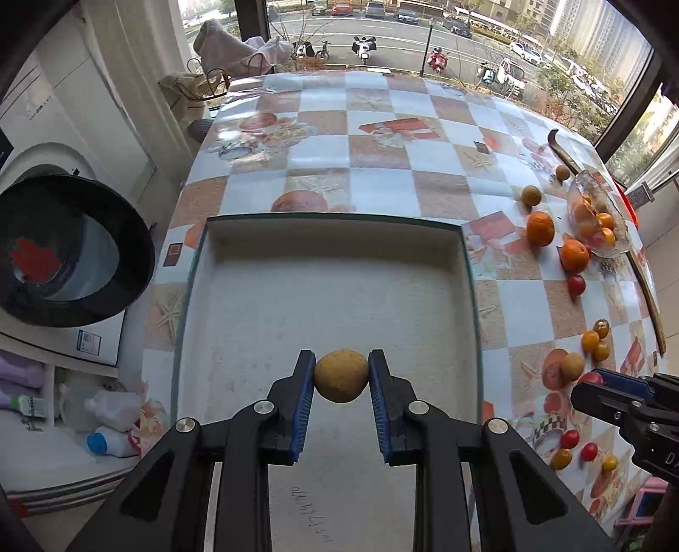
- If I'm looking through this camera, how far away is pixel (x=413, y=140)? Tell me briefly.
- 27.5 cm or so.
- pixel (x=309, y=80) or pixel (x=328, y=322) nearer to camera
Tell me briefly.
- Pixel (x=328, y=322).
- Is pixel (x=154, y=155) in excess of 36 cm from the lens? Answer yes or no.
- Yes.
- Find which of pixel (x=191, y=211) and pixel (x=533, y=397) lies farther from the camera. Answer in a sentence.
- Pixel (x=191, y=211) is the more distant one.
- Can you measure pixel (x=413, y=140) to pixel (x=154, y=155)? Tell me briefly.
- Best guess: 102.0 cm.
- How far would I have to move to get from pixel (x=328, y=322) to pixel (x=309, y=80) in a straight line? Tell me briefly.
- Straight line: 38.1 cm.
